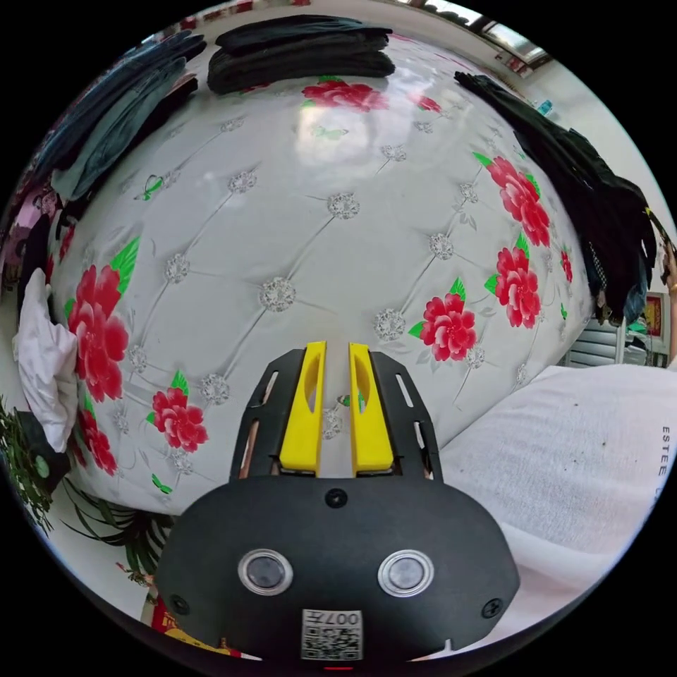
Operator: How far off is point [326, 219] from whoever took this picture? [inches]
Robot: Its depth is about 7.9in.
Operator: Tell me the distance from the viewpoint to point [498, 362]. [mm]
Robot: Close to 247mm.
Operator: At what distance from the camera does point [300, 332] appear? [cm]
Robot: Its depth is about 20.8cm.
